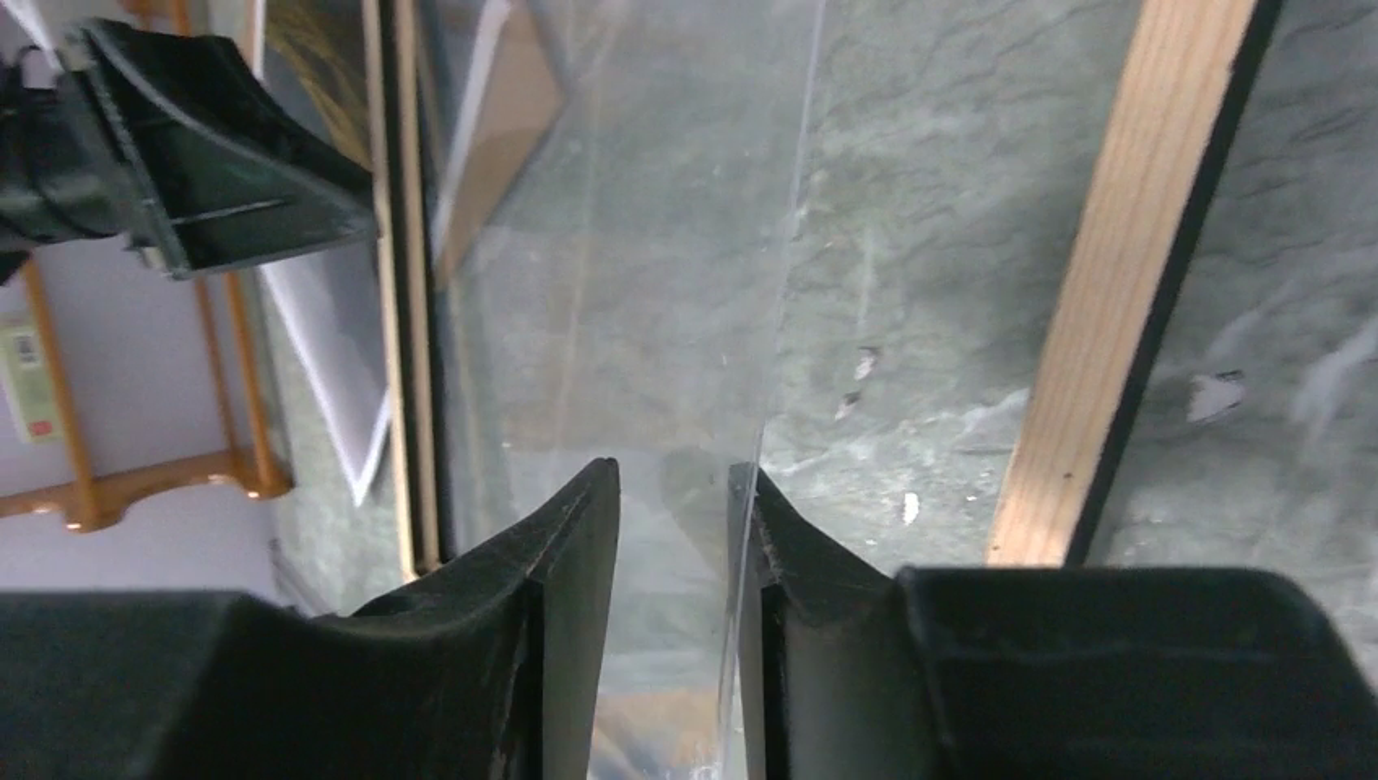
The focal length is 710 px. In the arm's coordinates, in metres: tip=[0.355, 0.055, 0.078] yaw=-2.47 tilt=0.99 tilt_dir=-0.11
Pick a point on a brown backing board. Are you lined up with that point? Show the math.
Brown backing board: pixel (1198, 44)
Spot straight below the gripper: (861, 416)
Error right in the picture ≈ 0.068 m
Error up in the picture ≈ 0.083 m
Picture right, in the arm's axes = (cos(yaw), sin(yaw)) = (cos(-2.47), sin(-2.47)) = (-0.783, -0.622)
Picture up, in the arm's axes = (-sin(yaw), cos(yaw)) = (0.622, -0.783)
Move = error right * picture right + error up * picture up = 0.068 * (-0.783, -0.622) + 0.083 * (0.622, -0.783) = (-0.002, -0.107) m
Goal = tip + move = (0.355, 0.055) + (-0.002, -0.107) = (0.353, -0.052) m
Distance to move = sqrt((-0.002)^2 + (-0.107)^2) = 0.107 m
Lined up (within 0.02 m)? 0.107 >= 0.02, so no
